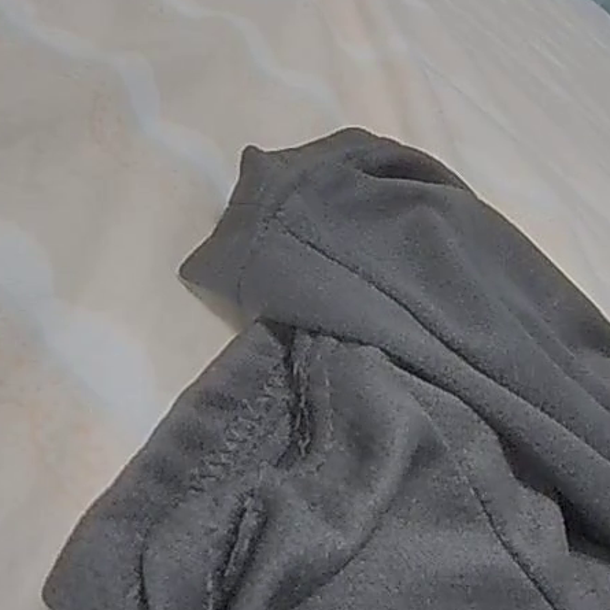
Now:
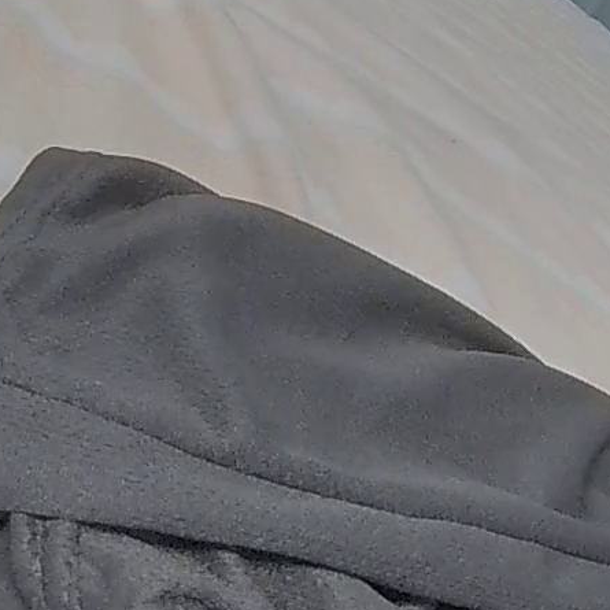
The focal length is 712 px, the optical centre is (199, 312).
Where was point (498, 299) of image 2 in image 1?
out of view
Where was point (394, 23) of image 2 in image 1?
[580, 124]
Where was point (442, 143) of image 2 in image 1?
out of view
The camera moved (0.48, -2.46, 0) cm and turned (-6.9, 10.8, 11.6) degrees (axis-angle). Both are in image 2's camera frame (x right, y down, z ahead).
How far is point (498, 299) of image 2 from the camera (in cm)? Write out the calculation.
Same point in image 1: out of view, so can't triangulate
Depth by eye ~ 26.5 cm
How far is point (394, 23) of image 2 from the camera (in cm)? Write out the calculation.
Same point in image 1: (580, 124)
Lens distortion: too large to triangulate
Depth by eye ~ 44.1 cm
